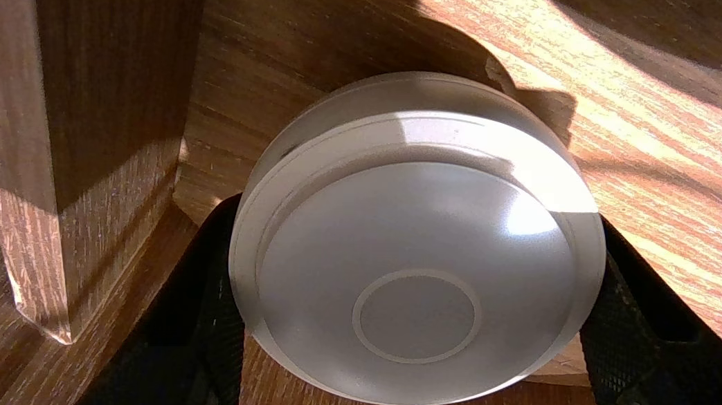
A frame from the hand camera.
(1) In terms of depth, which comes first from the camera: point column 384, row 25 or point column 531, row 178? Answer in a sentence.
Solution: That would be point column 531, row 178.
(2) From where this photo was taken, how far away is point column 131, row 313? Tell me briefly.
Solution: Approximately 145 millimeters.
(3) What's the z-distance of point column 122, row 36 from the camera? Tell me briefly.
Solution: About 86 millimeters.
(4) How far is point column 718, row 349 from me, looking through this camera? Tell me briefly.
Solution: About 67 millimeters.
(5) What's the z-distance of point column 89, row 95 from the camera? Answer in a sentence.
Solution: It's 84 millimeters away.
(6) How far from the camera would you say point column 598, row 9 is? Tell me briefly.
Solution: Somewhere near 100 millimeters.
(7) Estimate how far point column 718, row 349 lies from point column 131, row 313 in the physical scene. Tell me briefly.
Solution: Roughly 153 millimeters in a straight line.
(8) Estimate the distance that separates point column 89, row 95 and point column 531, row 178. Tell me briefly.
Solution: 80 millimeters
